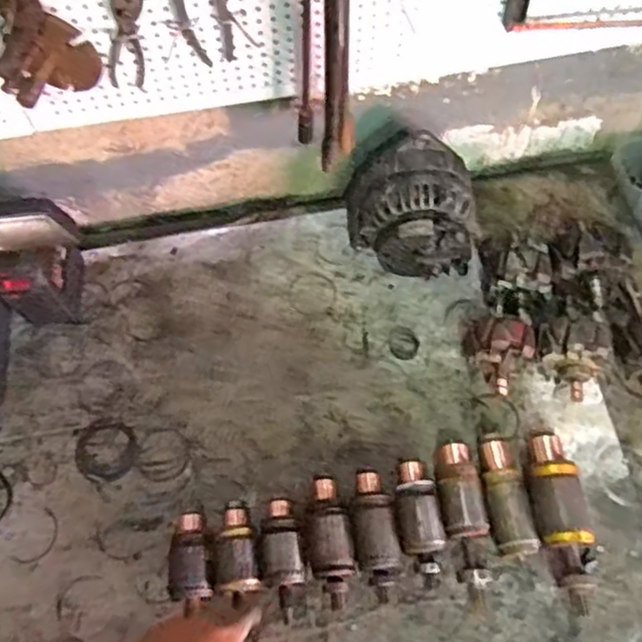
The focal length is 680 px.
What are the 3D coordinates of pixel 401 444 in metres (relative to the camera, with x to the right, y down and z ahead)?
(0.102, 0.156, 0.890)

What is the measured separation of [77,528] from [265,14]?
656 mm

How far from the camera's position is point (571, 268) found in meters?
0.92

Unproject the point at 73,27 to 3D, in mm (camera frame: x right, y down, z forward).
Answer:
(-262, -311, 682)

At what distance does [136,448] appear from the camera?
0.89 metres

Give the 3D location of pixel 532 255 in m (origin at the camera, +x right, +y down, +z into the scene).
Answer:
(0.279, -0.088, 0.909)

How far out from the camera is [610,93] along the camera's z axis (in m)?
1.01

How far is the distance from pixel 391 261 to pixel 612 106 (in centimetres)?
44.1

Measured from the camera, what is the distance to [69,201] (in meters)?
1.00

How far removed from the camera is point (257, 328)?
0.95 m

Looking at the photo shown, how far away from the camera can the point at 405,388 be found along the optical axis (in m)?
0.92

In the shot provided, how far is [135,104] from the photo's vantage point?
31.52 inches

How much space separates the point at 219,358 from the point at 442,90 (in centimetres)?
48.1

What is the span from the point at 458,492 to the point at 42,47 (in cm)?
67.4

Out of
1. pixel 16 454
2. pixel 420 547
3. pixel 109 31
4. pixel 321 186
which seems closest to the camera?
pixel 109 31

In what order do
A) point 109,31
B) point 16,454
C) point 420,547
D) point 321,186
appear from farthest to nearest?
point 321,186
point 16,454
point 420,547
point 109,31

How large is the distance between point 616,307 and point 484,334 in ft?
0.85

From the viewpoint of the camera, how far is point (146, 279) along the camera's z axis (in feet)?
3.27

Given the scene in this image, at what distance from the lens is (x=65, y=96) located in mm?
762

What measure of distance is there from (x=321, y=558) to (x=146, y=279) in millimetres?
465

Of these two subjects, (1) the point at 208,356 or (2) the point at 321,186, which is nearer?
(1) the point at 208,356

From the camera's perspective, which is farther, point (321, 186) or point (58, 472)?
point (321, 186)

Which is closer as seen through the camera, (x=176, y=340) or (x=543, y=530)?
(x=543, y=530)
